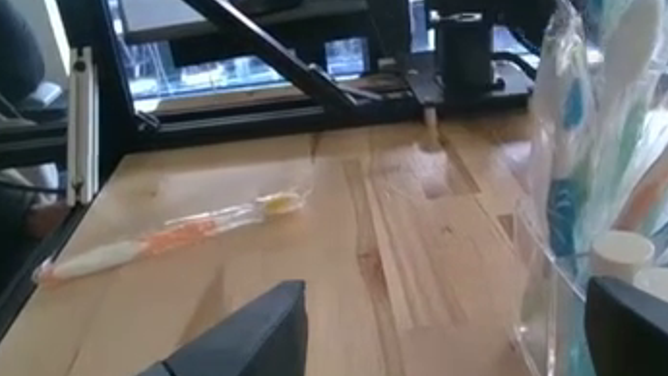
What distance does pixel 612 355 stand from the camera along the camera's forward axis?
3.60 inches

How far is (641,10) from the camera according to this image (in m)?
0.193

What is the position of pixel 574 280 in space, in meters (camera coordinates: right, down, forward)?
(0.089, 0.034, 0.225)

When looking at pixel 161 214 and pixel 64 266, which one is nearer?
pixel 64 266

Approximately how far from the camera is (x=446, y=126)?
601mm

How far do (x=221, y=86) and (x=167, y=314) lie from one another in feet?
1.347

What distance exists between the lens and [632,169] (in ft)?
0.721

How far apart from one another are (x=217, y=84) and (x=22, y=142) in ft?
0.709

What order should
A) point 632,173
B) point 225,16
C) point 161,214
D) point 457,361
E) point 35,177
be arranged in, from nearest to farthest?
point 632,173 → point 457,361 → point 161,214 → point 225,16 → point 35,177

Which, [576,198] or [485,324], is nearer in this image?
[576,198]

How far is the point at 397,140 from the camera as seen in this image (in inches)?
23.01

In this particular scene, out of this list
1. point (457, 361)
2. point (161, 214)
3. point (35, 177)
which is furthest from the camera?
point (35, 177)

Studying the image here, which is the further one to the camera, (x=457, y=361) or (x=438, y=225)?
(x=438, y=225)

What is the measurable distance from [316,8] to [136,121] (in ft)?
1.282

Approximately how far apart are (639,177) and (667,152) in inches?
0.51

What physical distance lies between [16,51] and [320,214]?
3.496 ft

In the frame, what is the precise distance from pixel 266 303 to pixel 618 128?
0.164 meters

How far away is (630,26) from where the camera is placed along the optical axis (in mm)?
197

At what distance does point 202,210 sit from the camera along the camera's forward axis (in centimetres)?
49.6

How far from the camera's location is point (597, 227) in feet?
0.741

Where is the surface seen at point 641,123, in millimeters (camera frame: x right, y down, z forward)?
(109, -23, 211)

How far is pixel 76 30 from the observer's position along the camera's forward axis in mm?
585

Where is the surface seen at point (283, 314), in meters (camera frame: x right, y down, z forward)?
(-0.007, 0.018, 0.090)
